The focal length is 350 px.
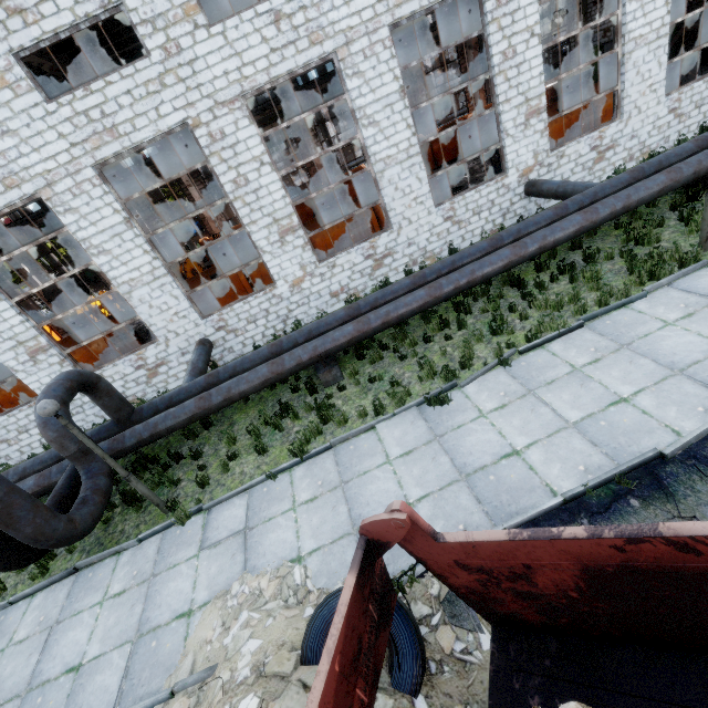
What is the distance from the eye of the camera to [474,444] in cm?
632

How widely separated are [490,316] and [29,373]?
14630 mm

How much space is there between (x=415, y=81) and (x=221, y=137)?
22310 mm

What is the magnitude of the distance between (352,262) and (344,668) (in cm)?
1155

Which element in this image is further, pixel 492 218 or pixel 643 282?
pixel 492 218

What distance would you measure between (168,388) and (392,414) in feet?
31.3

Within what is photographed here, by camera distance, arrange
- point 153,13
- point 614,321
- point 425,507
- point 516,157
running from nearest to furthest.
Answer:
point 425,507 < point 614,321 < point 153,13 < point 516,157

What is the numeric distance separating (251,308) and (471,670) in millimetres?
11138

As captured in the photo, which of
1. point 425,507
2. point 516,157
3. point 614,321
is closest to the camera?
point 425,507

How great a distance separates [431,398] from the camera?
7227 millimetres

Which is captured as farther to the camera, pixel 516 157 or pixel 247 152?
pixel 516 157

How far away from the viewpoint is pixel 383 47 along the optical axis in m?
9.95

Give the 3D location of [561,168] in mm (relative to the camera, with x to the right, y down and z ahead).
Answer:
(7489, -6690, 12781)

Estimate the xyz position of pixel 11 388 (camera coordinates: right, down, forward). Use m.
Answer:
(-14.17, 1.44, 14.65)

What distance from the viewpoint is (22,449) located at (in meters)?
12.9

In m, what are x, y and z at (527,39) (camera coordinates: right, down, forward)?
(5.22, -9.49, 10.67)

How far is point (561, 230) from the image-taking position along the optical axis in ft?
29.3

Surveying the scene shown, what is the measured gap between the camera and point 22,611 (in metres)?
7.23

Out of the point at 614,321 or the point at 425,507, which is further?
the point at 614,321

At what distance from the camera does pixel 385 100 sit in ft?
34.6

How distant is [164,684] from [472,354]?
304 inches

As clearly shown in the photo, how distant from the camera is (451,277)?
353 inches

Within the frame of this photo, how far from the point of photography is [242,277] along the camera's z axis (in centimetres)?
1471
